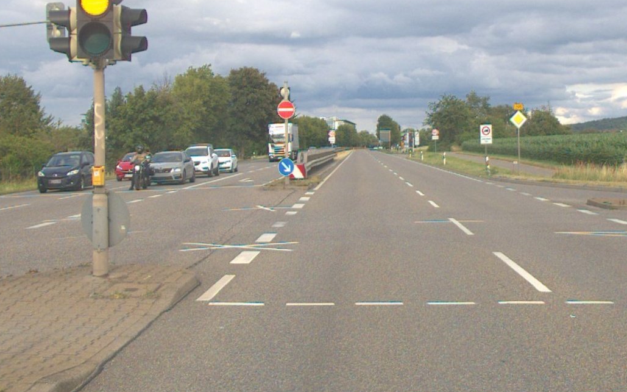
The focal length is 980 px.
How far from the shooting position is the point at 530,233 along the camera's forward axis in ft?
58.2

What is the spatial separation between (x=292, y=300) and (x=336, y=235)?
7423mm

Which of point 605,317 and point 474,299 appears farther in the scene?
point 474,299

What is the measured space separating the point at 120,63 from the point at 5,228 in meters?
11.8

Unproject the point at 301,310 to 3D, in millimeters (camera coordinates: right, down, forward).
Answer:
(-110, 1032, 9446)

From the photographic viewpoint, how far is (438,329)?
27.3ft

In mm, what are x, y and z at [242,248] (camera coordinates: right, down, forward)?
(-1084, 765, 15290)

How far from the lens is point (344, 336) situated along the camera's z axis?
26.4ft

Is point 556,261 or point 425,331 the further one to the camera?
point 556,261

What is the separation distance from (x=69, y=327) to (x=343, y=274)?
4.24 m

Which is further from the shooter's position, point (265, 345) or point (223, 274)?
point (223, 274)

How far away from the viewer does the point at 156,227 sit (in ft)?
64.3

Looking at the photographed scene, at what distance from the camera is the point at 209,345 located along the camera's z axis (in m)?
7.78

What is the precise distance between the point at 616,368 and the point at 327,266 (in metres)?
6.21

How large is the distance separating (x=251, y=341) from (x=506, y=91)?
38930 mm

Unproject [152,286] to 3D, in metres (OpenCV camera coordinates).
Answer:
(-1.63, 0.87, 10.18)

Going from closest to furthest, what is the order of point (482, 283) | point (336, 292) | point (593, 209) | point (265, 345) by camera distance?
point (265, 345) < point (336, 292) < point (482, 283) < point (593, 209)

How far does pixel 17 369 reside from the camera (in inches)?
264

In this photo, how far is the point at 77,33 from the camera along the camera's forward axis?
34.6ft

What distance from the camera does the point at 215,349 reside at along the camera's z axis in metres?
7.62

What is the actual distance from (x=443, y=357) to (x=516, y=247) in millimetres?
8078

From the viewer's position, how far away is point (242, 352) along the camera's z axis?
756cm

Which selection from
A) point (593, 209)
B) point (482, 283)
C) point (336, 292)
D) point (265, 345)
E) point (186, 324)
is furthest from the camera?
point (593, 209)
